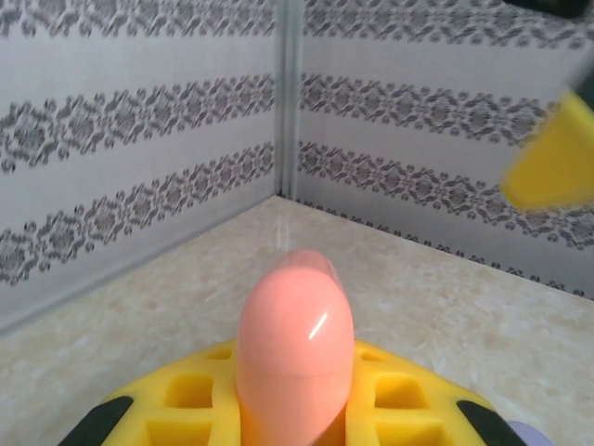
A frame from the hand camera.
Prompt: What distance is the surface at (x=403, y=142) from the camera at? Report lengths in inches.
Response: The depth of the surface at (x=403, y=142) is 25.2 in.

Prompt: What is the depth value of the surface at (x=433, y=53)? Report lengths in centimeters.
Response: The surface at (x=433, y=53) is at a depth of 55.8 cm.

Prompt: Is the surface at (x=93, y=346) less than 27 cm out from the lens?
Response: No

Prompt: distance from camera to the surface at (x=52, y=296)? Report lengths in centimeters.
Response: The surface at (x=52, y=296) lies at roughly 47.7 cm from the camera.

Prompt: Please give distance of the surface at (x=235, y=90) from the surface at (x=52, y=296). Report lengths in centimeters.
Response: The direct distance between the surface at (x=235, y=90) and the surface at (x=52, y=296) works out to 42.7 cm.

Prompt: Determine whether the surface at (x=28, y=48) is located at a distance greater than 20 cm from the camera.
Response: Yes

